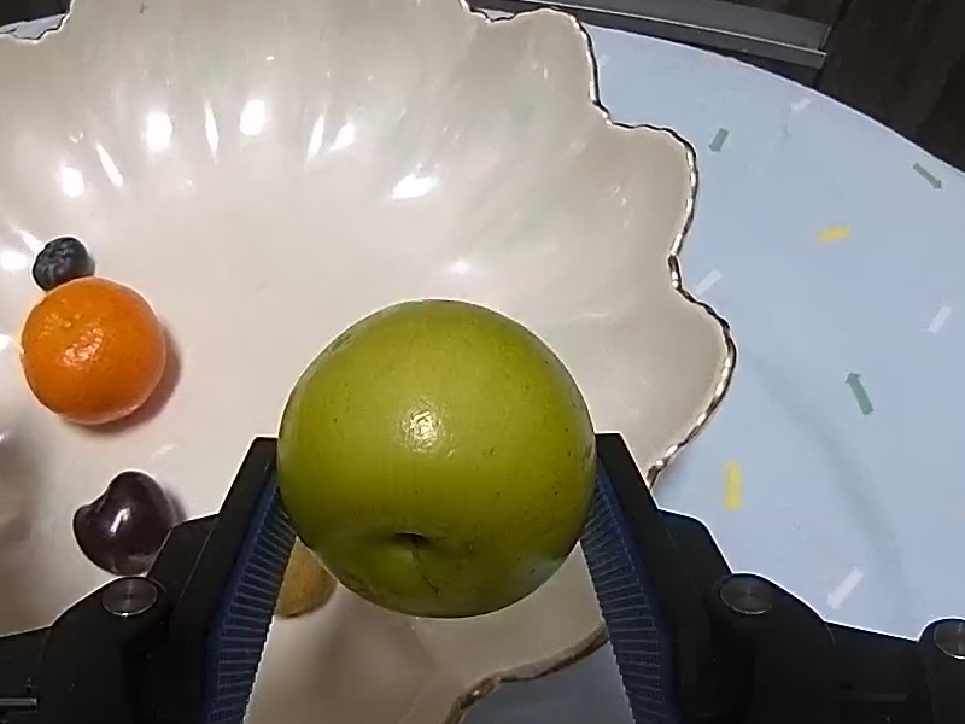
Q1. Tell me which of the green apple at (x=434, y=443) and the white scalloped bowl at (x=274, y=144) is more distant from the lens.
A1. white scalloped bowl

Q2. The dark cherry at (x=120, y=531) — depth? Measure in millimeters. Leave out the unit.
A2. 178

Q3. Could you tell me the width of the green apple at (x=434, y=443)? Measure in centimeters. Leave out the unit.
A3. 4.4

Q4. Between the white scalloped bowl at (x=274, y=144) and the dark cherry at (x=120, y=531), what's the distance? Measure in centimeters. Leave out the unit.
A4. 15.3

